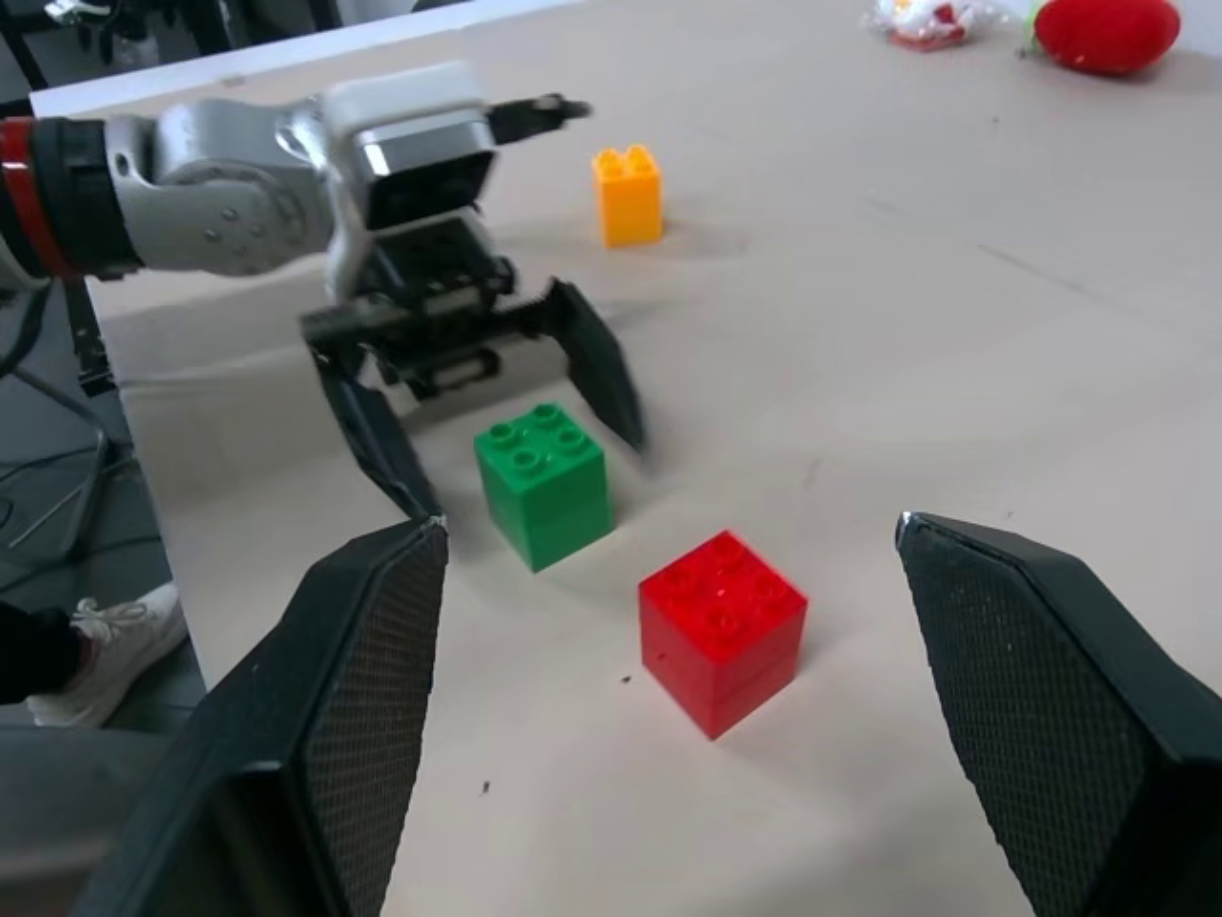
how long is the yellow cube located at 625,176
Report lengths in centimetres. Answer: 4.5 centimetres
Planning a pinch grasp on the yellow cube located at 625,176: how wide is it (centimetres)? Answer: 3.1 centimetres
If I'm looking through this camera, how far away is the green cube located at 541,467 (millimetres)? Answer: 222 millimetres
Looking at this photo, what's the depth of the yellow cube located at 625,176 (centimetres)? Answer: 37.4 centimetres
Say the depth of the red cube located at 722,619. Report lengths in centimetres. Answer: 17.8 centimetres
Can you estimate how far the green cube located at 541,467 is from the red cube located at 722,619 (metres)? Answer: 0.073 metres
